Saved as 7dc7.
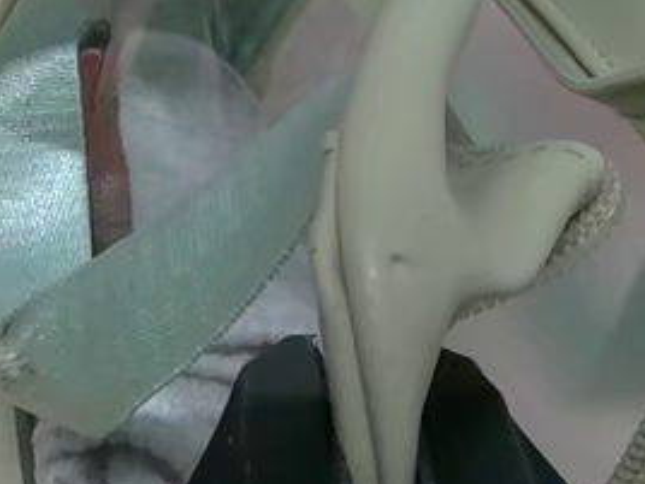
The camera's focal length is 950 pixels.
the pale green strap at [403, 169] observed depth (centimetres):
7.8
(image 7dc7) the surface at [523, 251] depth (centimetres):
8.1
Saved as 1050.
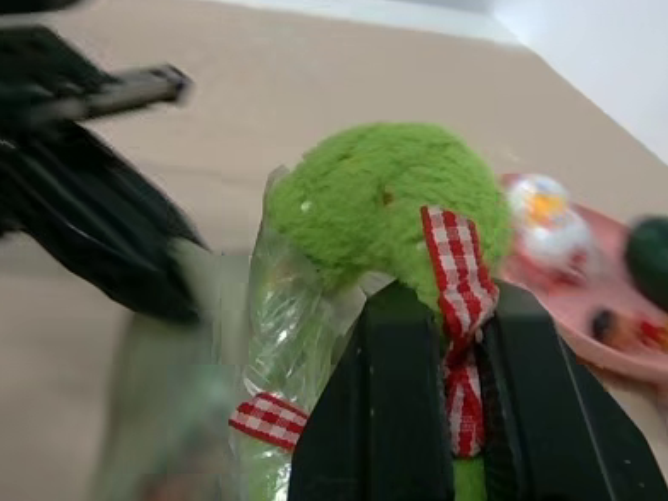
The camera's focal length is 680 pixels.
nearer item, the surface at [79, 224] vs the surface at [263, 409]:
surface at [263, 409]
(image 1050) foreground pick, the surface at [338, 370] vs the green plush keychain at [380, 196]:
surface at [338, 370]
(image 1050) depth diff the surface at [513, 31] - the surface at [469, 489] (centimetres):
80.6
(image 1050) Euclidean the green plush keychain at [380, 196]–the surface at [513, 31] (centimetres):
85.9
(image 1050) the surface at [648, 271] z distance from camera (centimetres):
45.6
